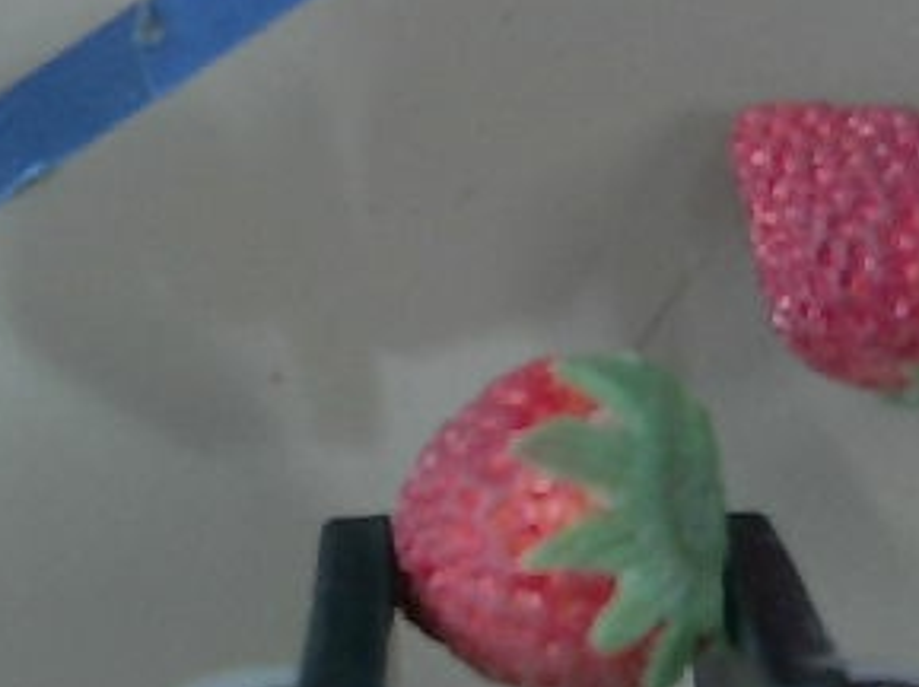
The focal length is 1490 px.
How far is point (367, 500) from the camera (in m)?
0.181
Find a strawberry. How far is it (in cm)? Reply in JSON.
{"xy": [558, 523], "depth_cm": 12.9}
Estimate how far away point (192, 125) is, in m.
0.164
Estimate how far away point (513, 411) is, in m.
0.139
